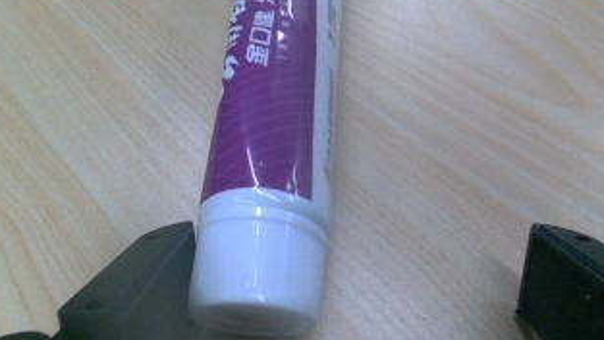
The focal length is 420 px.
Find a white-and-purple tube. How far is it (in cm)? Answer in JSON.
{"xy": [255, 294], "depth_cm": 7.9}
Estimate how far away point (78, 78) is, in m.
0.143
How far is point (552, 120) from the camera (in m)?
0.134
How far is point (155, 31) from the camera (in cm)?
15.4
